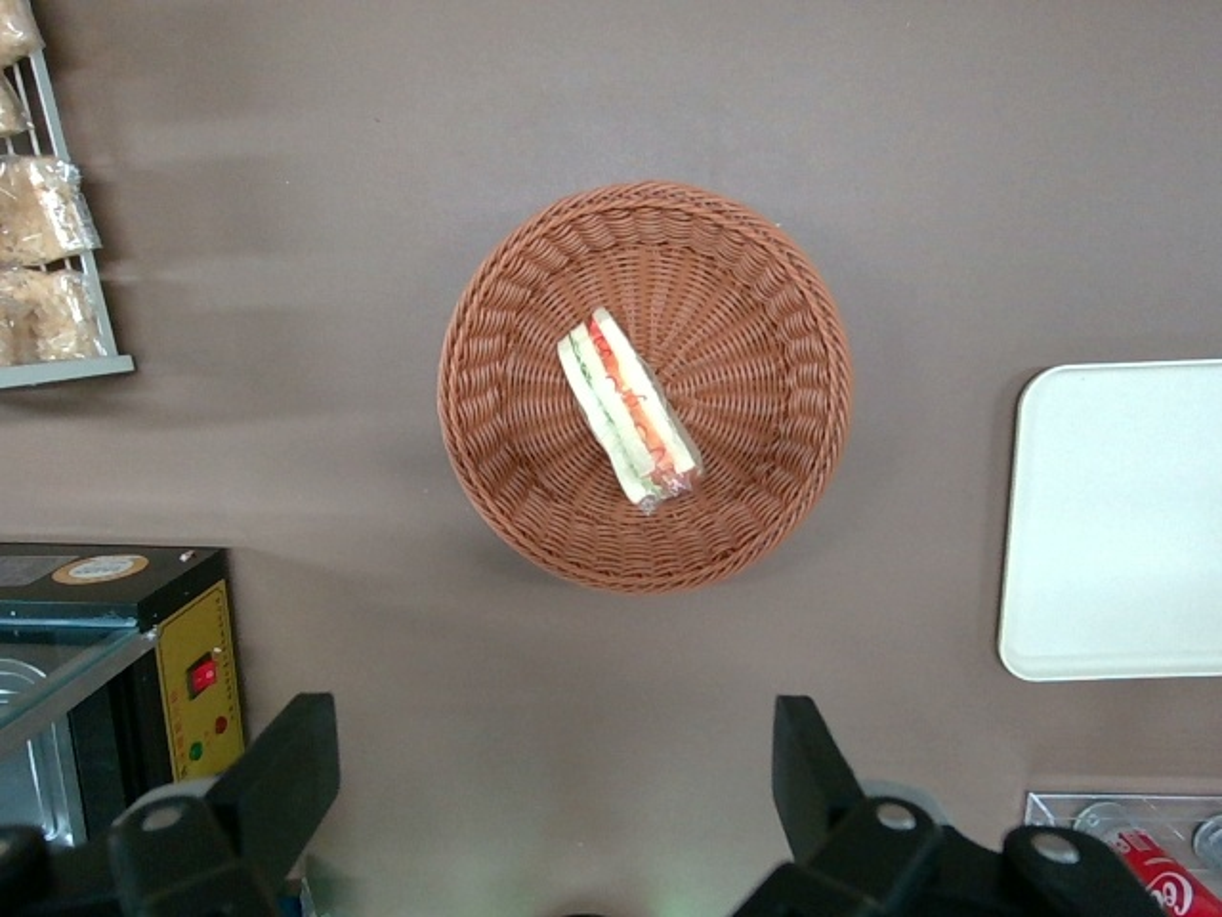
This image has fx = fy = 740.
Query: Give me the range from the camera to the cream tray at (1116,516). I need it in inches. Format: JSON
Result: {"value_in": 23.4}
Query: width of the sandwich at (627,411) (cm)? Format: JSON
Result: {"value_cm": 5.1}
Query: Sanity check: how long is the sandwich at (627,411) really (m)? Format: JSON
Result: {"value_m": 0.136}
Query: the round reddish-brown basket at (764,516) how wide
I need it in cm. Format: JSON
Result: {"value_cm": 29.1}
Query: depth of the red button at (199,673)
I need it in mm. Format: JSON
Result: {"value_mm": 570}
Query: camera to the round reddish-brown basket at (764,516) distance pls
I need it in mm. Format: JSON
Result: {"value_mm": 557}
